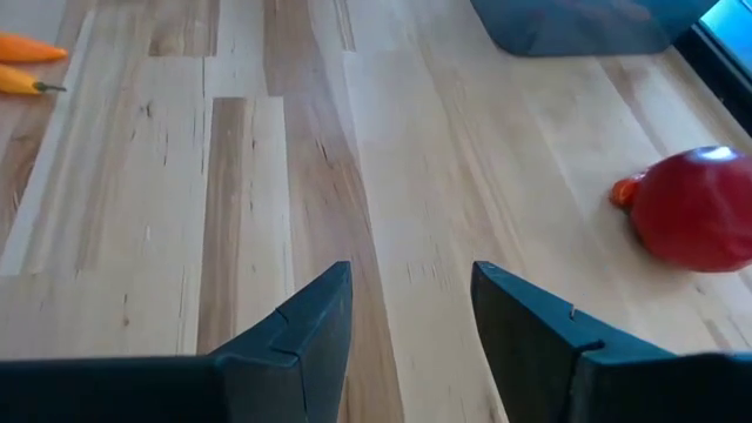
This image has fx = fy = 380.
The arm nudges the carrot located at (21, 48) directly toward the red tomato located at (690, 216). In which image direction does the carrot move, right or left? right
Between saying the carrot is on the photo's right and saying it is on the photo's left, which is the mistake, the second or the first? the first
